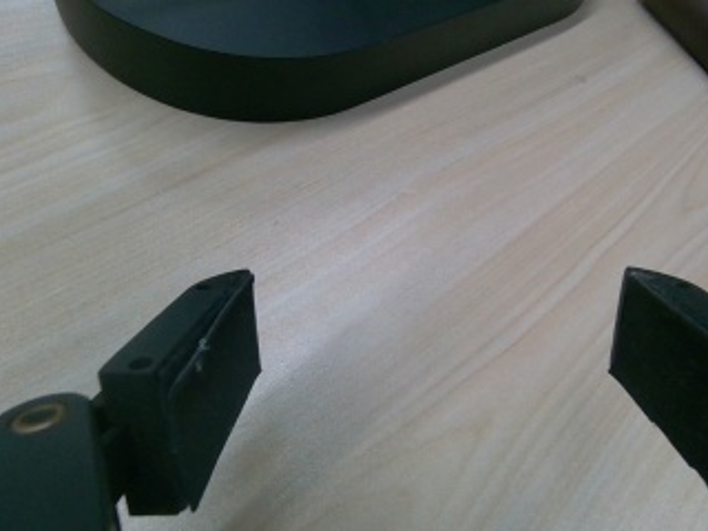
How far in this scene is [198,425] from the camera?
7.4 cm

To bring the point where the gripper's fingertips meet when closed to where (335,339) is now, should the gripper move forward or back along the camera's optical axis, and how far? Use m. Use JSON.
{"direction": "forward", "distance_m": 0.034}

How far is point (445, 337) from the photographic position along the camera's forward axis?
5.99 inches

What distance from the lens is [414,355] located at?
5.82 inches

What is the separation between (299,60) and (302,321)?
8.6 cm

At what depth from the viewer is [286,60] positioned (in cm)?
15.8

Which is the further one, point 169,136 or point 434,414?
point 169,136

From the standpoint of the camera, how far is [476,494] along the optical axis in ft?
0.429

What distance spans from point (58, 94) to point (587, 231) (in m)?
0.199

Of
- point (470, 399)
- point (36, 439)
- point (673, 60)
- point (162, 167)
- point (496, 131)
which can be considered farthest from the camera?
point (673, 60)

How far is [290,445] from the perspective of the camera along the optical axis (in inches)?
5.13

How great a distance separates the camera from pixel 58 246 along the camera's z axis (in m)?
0.147

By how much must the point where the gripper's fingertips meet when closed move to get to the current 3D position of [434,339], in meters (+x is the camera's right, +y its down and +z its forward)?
(0.008, 0.016, 0.039)

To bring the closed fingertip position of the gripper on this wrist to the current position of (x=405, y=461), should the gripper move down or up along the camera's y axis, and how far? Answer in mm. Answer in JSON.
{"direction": "down", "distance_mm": 47}

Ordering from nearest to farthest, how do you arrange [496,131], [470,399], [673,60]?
[470,399]
[496,131]
[673,60]

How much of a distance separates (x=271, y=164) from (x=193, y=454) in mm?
120

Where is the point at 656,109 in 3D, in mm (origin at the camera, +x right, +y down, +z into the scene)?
(152, -79, 229)

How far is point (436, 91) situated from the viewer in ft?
0.677

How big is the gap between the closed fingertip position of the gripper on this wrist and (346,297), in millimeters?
46

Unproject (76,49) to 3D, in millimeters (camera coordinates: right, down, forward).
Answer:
(-101, -79, 183)

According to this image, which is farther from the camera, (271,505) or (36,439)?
(271,505)

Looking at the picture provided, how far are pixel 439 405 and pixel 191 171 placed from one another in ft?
0.366

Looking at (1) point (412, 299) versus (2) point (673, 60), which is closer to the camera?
(1) point (412, 299)

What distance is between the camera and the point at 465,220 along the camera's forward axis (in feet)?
0.578

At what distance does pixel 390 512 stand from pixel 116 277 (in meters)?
0.102

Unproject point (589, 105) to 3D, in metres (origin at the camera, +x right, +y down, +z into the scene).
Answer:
(0.113, -0.077, 0.222)
